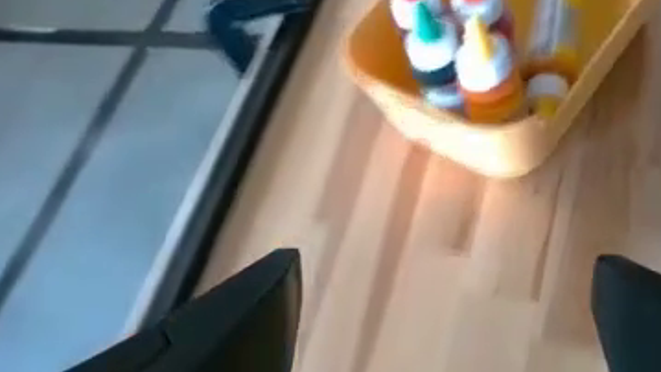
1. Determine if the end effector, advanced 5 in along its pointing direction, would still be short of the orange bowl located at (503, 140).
Yes.
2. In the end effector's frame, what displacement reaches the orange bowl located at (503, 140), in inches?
Right by 1.7 in, then down by 1.4 in, then forward by 8.6 in.
